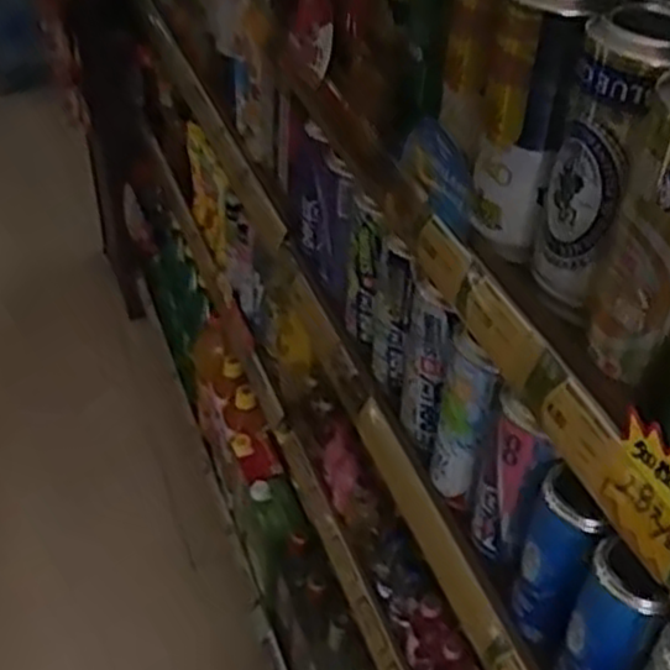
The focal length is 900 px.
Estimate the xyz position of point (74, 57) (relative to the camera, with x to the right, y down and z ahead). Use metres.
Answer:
(-0.542, -0.578, 1.870)

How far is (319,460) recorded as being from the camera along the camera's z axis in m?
1.096

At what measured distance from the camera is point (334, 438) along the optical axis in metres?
1.057

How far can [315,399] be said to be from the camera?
1.105 m

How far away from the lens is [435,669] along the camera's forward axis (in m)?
0.877

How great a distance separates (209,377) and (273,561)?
0.379 meters

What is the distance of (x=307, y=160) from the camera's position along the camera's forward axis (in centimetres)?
87.1

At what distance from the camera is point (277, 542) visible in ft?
4.188

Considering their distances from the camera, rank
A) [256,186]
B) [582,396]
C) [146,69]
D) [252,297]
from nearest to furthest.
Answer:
[582,396], [256,186], [252,297], [146,69]

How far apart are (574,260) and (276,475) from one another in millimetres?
911

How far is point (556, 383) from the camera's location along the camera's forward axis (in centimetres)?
49.0

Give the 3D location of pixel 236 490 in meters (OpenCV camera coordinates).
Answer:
(-0.153, 0.241, 1.411)

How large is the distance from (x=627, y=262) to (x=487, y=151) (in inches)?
5.11

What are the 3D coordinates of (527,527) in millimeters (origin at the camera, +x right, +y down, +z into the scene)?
(129, 129, 606)

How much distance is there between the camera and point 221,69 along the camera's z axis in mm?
1190

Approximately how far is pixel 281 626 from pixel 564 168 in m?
0.995

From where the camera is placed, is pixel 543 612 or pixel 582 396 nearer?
pixel 582 396

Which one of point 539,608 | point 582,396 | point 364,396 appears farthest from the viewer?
point 364,396

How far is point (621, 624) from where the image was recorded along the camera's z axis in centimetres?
52.1

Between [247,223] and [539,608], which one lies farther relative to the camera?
[247,223]

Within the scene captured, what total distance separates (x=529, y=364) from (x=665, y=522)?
0.124m

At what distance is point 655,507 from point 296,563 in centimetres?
83.5

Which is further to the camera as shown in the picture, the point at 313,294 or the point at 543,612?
the point at 313,294
